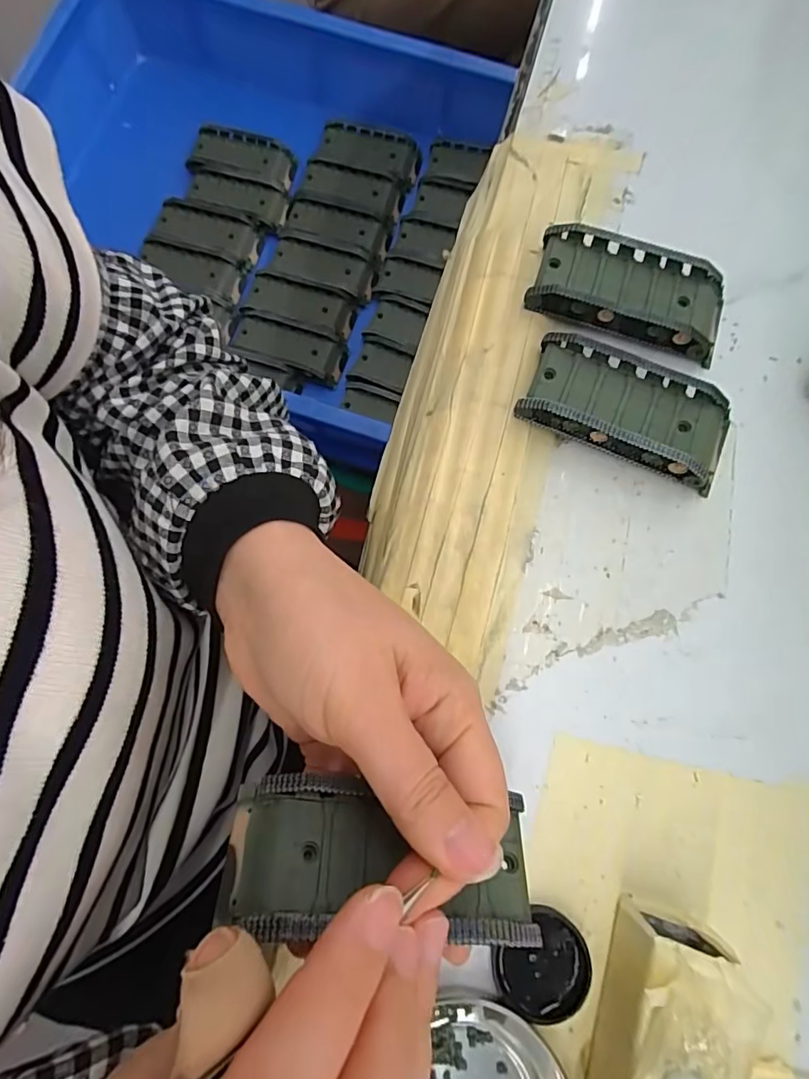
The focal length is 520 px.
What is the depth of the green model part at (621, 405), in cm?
24.4
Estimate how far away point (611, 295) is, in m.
0.249
